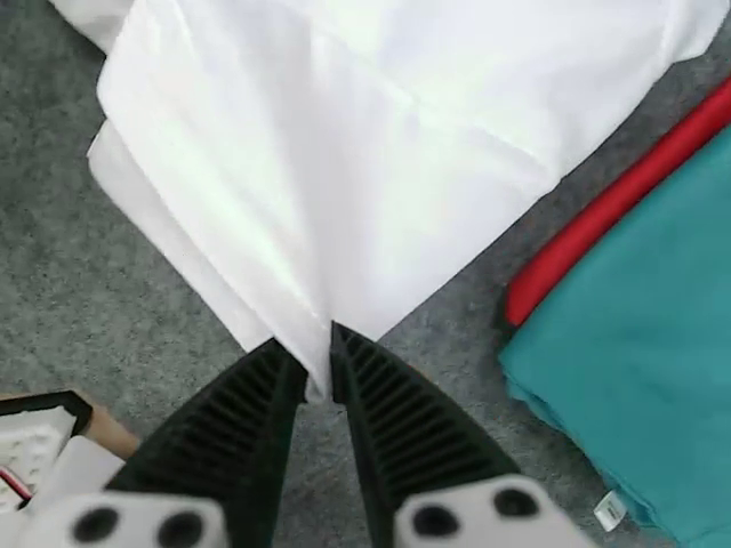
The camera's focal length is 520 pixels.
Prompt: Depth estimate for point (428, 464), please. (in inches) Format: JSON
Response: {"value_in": 3.5}

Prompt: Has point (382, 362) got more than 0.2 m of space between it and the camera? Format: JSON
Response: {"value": false}

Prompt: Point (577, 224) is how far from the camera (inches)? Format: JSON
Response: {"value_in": 8.5}

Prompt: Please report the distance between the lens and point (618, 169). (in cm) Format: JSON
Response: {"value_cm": 22.1}

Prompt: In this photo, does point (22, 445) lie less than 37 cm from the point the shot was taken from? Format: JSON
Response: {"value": true}

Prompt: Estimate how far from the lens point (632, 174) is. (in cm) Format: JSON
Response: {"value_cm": 21.1}

